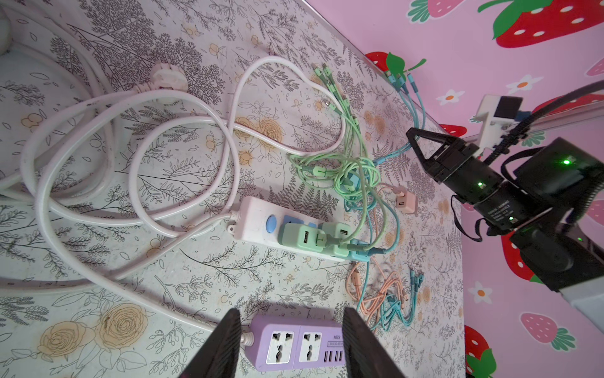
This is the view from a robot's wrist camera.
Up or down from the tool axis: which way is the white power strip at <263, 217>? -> Move the gripper down.
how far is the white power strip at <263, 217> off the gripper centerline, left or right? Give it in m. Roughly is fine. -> 0.04 m to the left or so.
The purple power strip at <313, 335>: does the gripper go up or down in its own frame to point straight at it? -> Go down.
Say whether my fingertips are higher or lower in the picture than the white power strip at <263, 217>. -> The fingertips are lower in the picture.
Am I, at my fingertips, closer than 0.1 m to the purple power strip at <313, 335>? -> no
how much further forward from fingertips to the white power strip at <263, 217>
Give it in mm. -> Looks like 158 mm.
